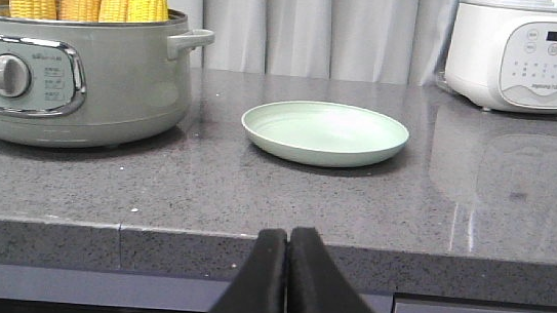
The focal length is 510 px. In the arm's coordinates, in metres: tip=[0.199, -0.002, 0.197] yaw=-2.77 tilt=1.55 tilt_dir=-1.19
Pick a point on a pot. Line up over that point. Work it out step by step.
Pot: pixel (47, 82)
Spot straight below the gripper: below the image
Error right in the image ≈ -0.220 m
Error up in the image ≈ 0.368 m
Image right, in the arm's axes = (cos(yaw), sin(yaw)) = (cos(-2.77), sin(-2.77)) = (-0.932, -0.363)
Image up, in the arm's axes = (-sin(yaw), cos(yaw)) = (0.363, -0.932)
Move = error right × image right + error up × image up = -0.220 × (-0.932, -0.363) + 0.368 × (0.363, -0.932) = (0.339, -0.263) m
Goal = tip + move = (0.199, -0.002) + (0.339, -0.263) = (0.538, -0.265) m
Length of the move = √(0.339² + (-0.263)²) = 0.429 m
Lined up before moving (within 0.02 m)? 0.429 ≥ 0.02, so no
